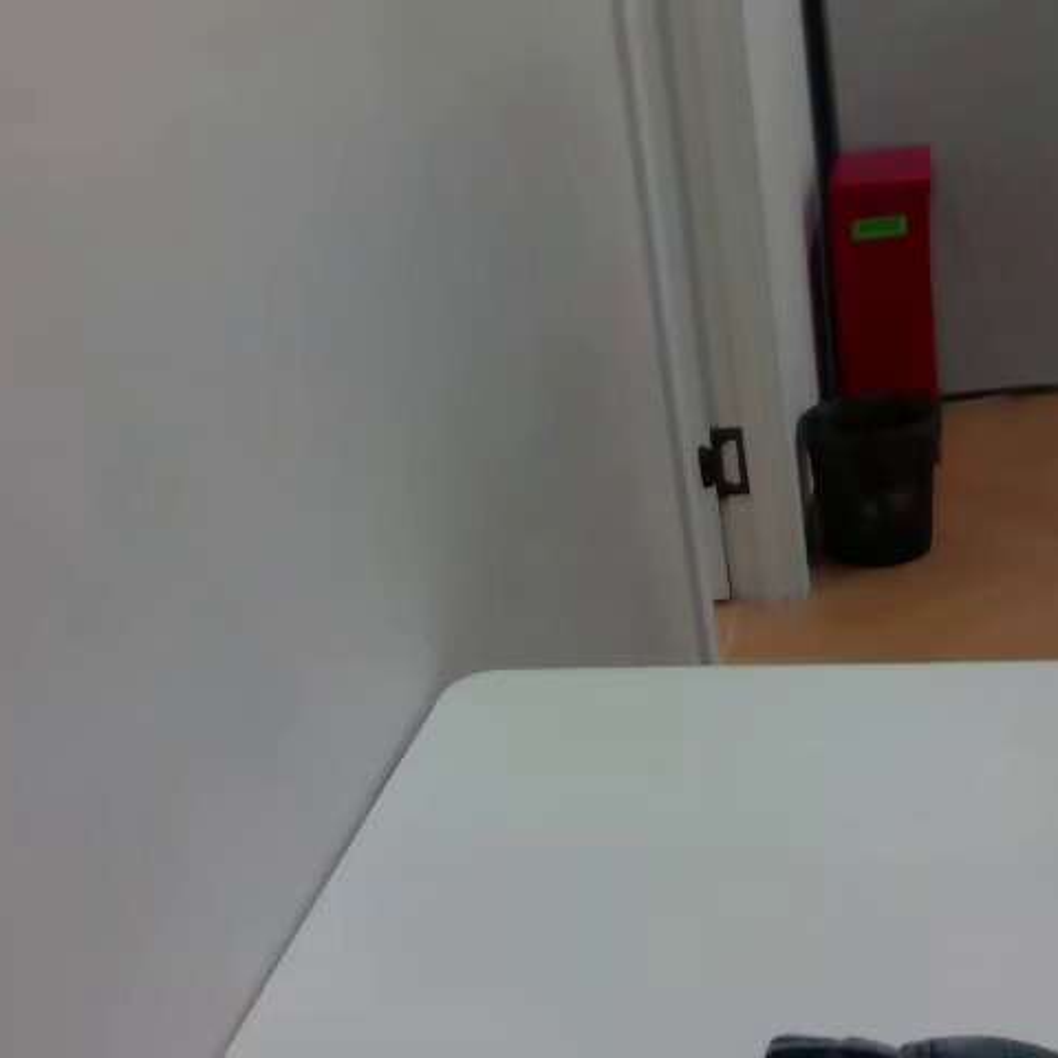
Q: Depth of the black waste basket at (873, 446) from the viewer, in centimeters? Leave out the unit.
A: 235.2
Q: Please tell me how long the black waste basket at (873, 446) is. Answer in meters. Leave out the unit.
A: 0.304
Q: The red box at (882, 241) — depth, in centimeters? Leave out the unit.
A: 264.3
